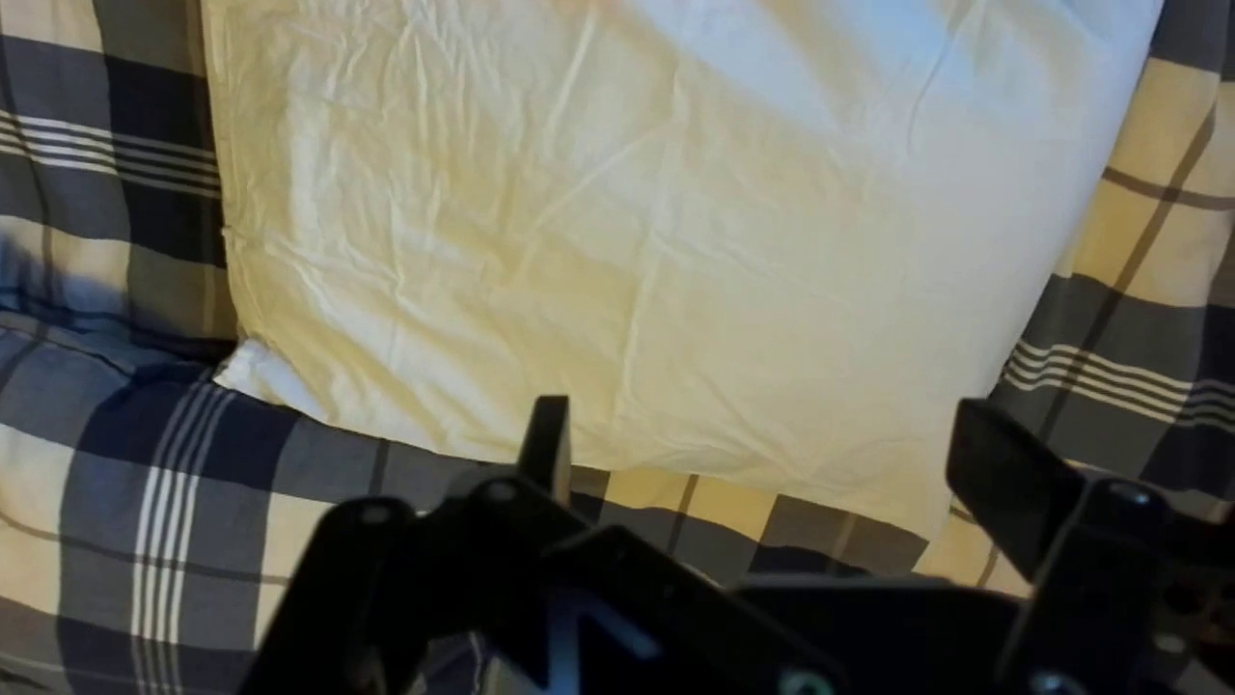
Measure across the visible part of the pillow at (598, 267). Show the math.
Real size ≈ 62.1 cm
Endpoints: (229, 267), (1051, 267)
Size in the image = 1051 − 229 = 822 px
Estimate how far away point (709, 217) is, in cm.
45.8
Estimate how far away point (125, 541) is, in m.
0.574
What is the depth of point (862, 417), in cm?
51.9
